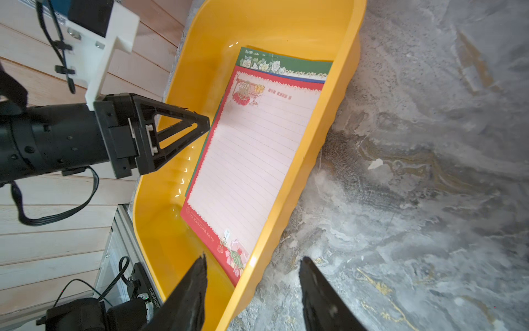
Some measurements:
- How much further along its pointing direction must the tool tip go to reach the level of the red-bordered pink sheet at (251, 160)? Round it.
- I'd say 16 cm.
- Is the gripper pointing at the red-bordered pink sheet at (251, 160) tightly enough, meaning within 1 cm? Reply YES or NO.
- NO
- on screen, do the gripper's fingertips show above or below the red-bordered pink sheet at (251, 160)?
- In the photo, the gripper's fingertips are below the red-bordered pink sheet at (251, 160).
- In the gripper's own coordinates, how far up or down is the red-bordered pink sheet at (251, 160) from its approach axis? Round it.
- Move 2 cm down.
